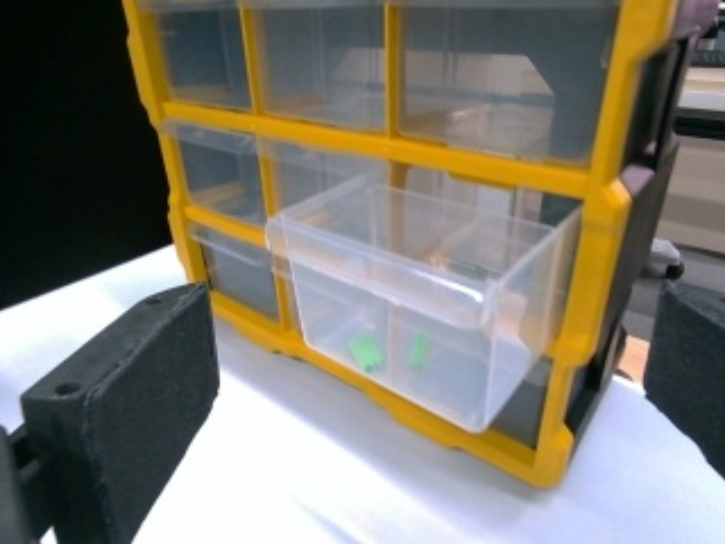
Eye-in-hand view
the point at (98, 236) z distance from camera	1343 mm
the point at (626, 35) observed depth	187 mm
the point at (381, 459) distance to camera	350 mm
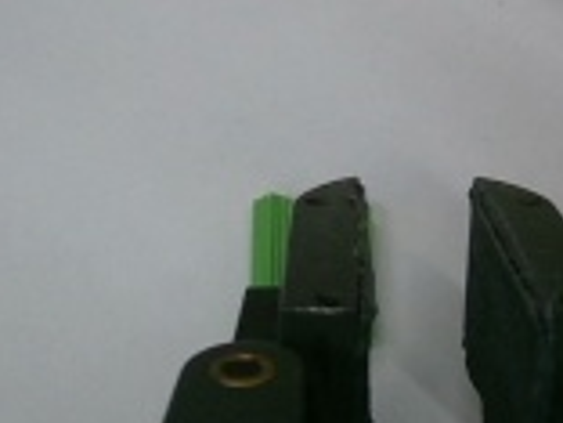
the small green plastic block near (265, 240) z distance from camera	131 mm
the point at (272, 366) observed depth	71 mm
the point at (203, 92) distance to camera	151 mm
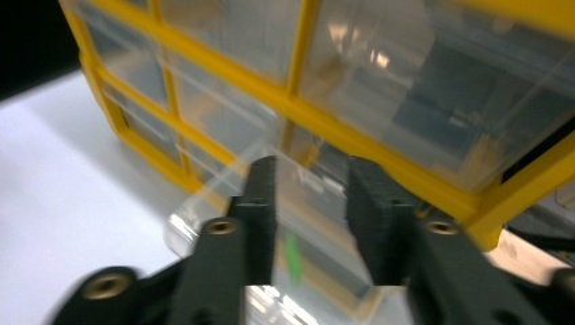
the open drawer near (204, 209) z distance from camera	152 mm
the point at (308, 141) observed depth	205 mm
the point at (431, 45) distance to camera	120 mm
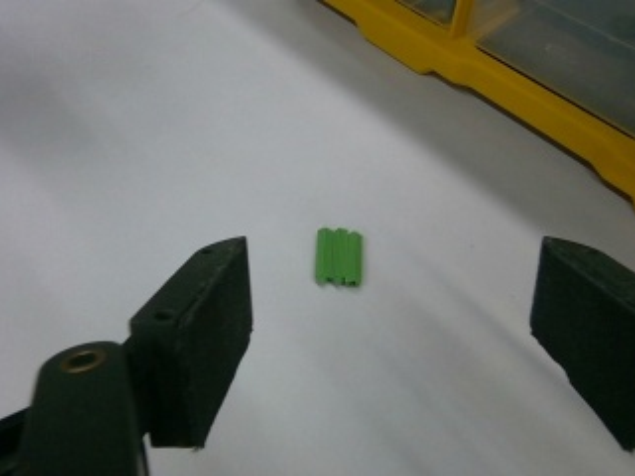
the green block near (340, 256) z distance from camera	185 mm
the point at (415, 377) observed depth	158 mm
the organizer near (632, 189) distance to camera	185 mm
